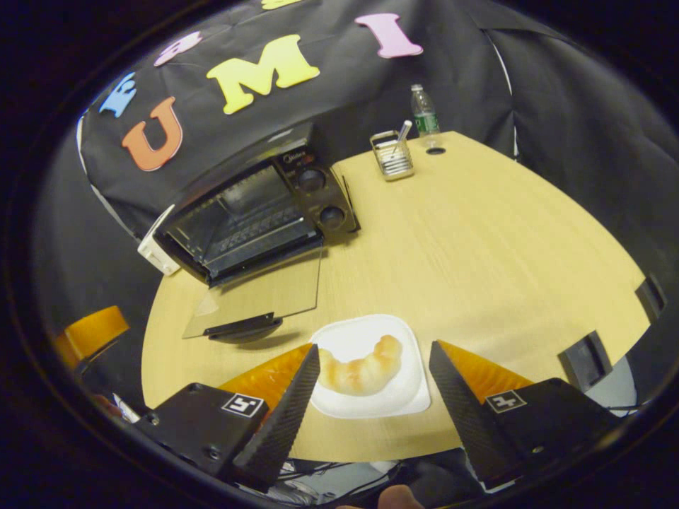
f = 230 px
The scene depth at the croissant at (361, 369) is 216 millimetres.
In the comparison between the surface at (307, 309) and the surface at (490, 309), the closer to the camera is the surface at (490, 309).
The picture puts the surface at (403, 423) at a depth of 167 millimetres.
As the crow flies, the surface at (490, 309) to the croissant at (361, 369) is 168 millimetres.
